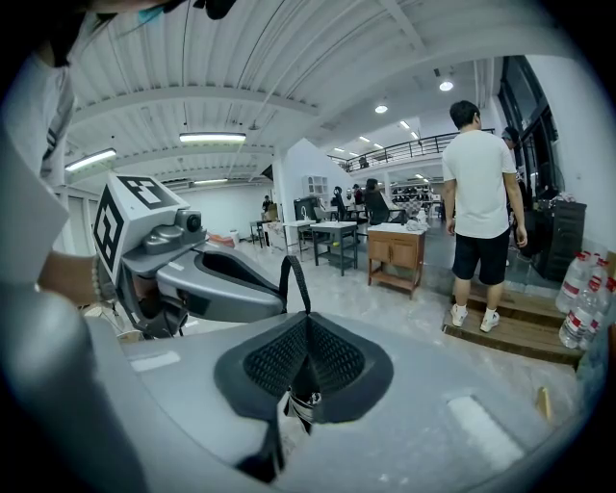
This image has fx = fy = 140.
Question: i need the depth for the spot at <314, 160>
[meters] Round it.
Answer: 4.7m

Question: Say which is more distant from the camera: the spot at <423, 219> or the spot at <271, 184>.
Answer: the spot at <271, 184>

Question: Report the point-to-point distance between the spot at <423, 219> and the spot at <193, 174>. [meters] Round it.
Answer: 6.3m

Question: The spot at <208, 173> and the spot at <372, 293>: which of them is farther from the lens?
Answer: the spot at <208, 173>

Question: What's the z-distance of the spot at <272, 115> from the camera? [meters] Round it.
Answer: 2.0m

